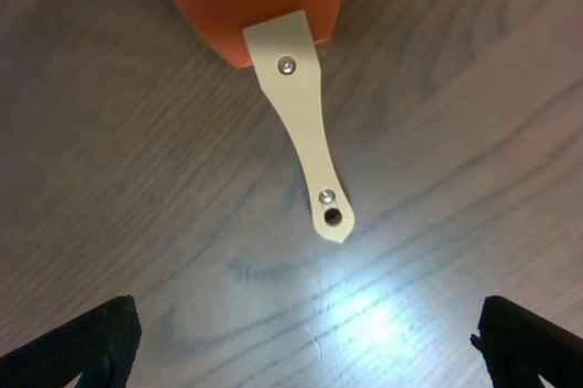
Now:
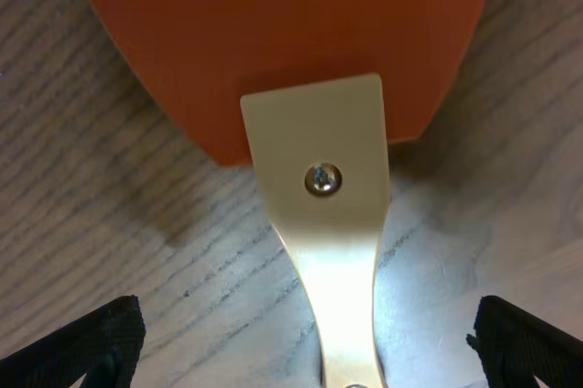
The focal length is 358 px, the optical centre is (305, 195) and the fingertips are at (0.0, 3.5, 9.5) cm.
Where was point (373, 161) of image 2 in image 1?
[309, 53]
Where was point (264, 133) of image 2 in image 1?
[251, 45]
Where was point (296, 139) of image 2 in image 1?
[267, 45]
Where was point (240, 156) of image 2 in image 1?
[246, 60]
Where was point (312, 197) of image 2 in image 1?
[283, 75]
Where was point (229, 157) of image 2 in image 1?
[237, 61]
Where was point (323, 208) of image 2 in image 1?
[289, 80]
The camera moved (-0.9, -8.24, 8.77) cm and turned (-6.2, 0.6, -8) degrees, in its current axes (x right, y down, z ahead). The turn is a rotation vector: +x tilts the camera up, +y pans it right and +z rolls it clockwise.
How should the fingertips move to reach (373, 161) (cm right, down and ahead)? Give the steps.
In image 1: (309, 53)
Lens distortion: small
With the camera's turn undone = (309, 53) rotated by (6.2, -0.6, 8) degrees = (329, 8)
Shift in y = 8 - 161 = -153 px
Pixels from centre = 8 - 195 = -187 px
Depth = (focal length * move down - pixels from centre * move ahead) / shift = (358 * (-8.24) - (-187) * 8.77) / (-153) = (-2949.92 - (-1639.99)) / (-153) = -1309.93 / (-153) = 8.6 cm
Right of the camera = (x - centre x) * depth / focal length = (373 - 305) * 8.6 / 358 = 1.6 cm
Down from the camera = (y - centre y) * depth / focal length = (161 - 195) * 8.6 / 358 = -0.8 cm
From the fingertips = (right, down, depth) - fingertips = (1.6, -0.8, 8.6) - (0.0, 3.5, 9.5) = (1.6, -4.3, -0.9) cm
Between the fingers? no
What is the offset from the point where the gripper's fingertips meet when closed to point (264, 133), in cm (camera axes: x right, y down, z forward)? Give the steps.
In image 1: (251, 45)
Lens distortion: small
With the camera's turn undone = (251, 45) rotated by (6.2, -0.6, 8) degrees = (270, -10)
Shift in y = -10 - 133 = -143 px
Pixels from centre = -10 - 195 = -205 px
Depth = (focal length * move down - pixels from centre * move ahead) / shift = (358 * (-8.24) - (-205) * 8.77) / (-143) = (-2949.92 - (-1797.85)) / (-143) = -1152.07 / (-143) = 8.1 cm
Right of the camera = (x - centre x) * depth / focal length = (264 - 305) * 8.1 / 358 = -0.9 cm
Down from the camera = (y - centre y) * depth / focal length = (133 - 195) * 8.1 / 358 = -1.4 cm
From the fingertips = (right, down, depth) - fingertips = (-0.9, -1.4, 8.1) - (0.0, 3.5, 9.5) = (-0.9, -4.9, -1.4) cm
Between the fingers? no
